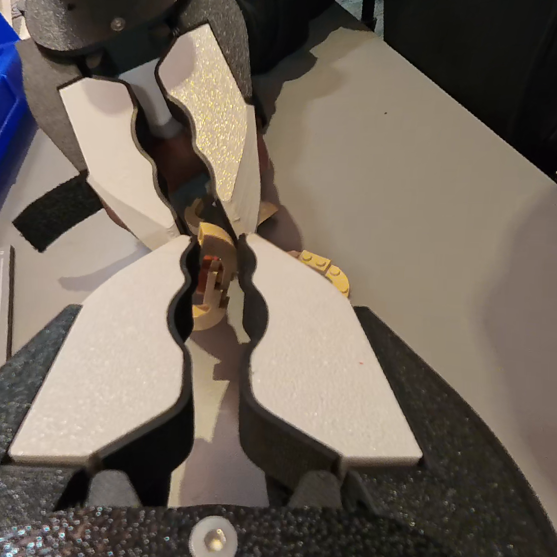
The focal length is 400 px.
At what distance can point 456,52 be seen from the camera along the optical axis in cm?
28.0

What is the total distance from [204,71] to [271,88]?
0.656 feet

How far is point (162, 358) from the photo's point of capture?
0.254ft

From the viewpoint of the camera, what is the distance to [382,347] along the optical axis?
0.287 feet

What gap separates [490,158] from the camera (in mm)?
258

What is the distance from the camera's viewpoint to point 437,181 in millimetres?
250

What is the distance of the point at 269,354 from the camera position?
3.23 inches

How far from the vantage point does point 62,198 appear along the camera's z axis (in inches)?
6.56

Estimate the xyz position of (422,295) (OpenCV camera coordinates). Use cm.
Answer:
(6.7, 0.8, 20.6)

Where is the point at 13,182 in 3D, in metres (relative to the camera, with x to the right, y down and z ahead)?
(-0.215, -0.078, 0.288)

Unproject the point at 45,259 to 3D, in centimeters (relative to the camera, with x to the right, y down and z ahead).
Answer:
(-15.3, -1.3, 23.8)

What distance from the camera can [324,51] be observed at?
0.358m

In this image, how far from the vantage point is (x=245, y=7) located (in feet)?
0.920
